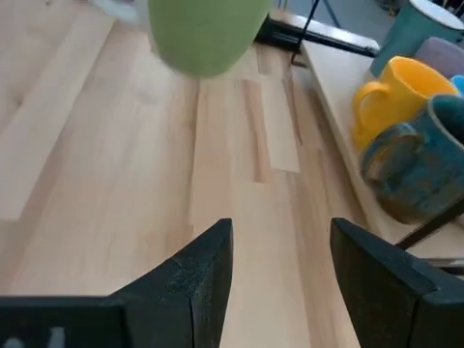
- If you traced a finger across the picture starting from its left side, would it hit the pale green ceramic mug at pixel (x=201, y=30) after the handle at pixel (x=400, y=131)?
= no
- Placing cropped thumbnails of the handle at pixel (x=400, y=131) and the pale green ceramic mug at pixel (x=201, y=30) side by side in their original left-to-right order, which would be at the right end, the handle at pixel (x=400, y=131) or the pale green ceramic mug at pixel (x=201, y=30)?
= the handle
